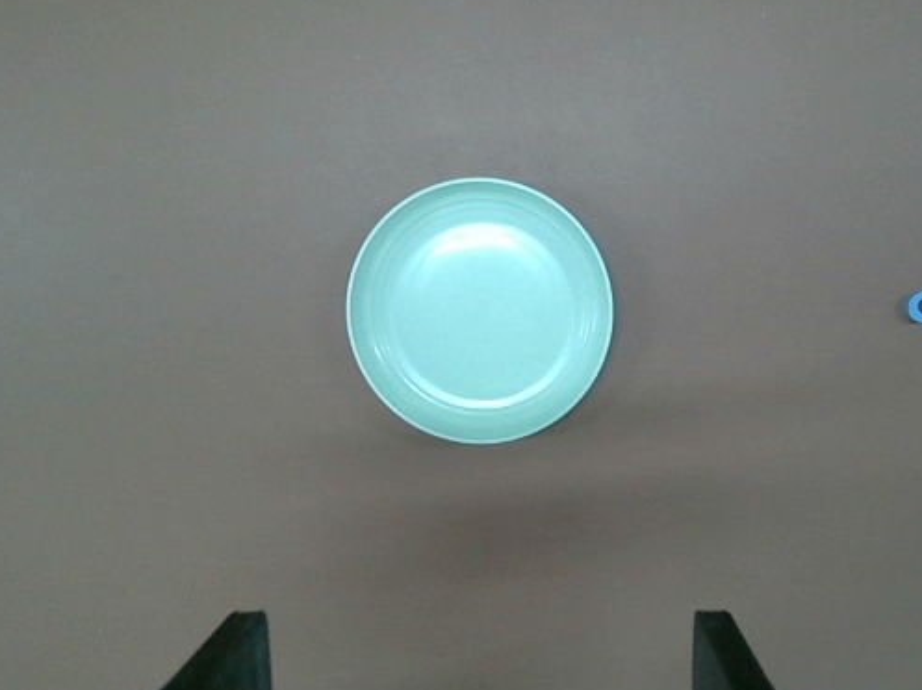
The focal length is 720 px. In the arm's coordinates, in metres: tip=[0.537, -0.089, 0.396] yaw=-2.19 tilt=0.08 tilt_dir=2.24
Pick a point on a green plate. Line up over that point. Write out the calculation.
Green plate: at (479, 312)
Where the gripper would land: (527, 350)
Offset right in the image ≈ -0.036 m
Offset up in the image ≈ 0.030 m
Image right, in the arm's axes = (cos(yaw), sin(yaw)) = (cos(-2.19), sin(-2.19)) = (-0.580, -0.814)
Image up, in the arm's axes = (-sin(yaw), cos(yaw)) = (0.814, -0.580)
Move = offset right × image right + offset up × image up = -0.036 × (-0.580, -0.814) + 0.030 × (0.814, -0.580) = (0.045, 0.012) m
Goal = tip + move = (0.537, -0.089) + (0.045, 0.012) = (0.582, -0.077) m
Distance to move = √(0.045² + 0.012²) = 0.047 m
Lined up to begin with (within 0.02 m)? 0.047 ≥ 0.02, so no
